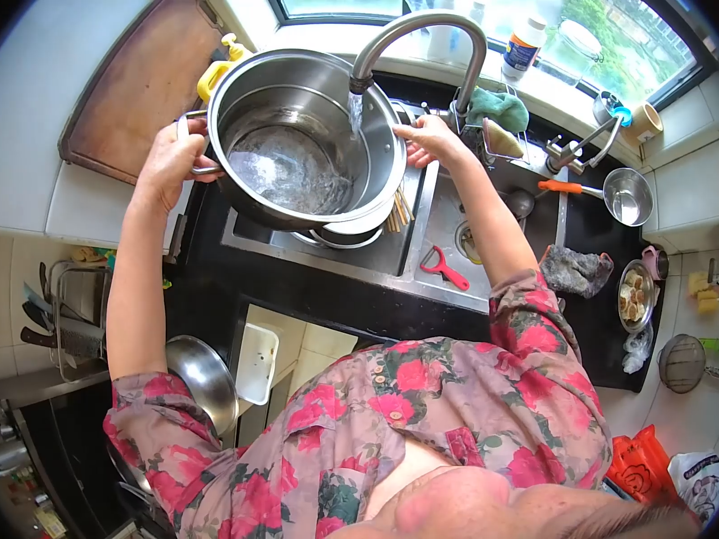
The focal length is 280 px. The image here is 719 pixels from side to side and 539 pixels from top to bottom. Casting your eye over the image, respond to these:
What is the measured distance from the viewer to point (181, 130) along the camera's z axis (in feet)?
0.779

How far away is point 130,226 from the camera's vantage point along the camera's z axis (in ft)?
0.638

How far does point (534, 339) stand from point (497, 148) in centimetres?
35.4

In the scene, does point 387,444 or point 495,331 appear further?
point 495,331

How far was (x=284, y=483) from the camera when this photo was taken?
0.188 meters

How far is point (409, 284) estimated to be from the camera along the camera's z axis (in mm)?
540

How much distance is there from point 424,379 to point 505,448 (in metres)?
0.147

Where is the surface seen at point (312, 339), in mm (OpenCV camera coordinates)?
(-248, 367, 1405)

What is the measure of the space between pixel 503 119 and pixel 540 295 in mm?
353

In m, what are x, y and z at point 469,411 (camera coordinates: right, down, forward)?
(0.099, 0.126, 0.210)

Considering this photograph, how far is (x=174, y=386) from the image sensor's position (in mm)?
237

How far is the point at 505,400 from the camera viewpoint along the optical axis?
0.674ft

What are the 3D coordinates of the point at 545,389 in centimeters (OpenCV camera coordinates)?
(16.8, 10.6, 19.1)

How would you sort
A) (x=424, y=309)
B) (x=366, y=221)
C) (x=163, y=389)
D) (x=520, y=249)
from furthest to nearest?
1. (x=366, y=221)
2. (x=424, y=309)
3. (x=520, y=249)
4. (x=163, y=389)

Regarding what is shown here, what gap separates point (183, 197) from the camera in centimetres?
54.2

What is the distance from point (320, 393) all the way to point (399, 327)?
0.901 ft

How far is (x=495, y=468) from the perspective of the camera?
143 mm

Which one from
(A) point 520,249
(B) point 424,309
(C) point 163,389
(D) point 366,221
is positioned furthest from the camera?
(D) point 366,221

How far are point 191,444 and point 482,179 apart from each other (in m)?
0.466

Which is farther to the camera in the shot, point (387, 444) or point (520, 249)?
point (520, 249)

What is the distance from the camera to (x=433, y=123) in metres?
0.379

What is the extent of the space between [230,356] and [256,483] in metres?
0.441
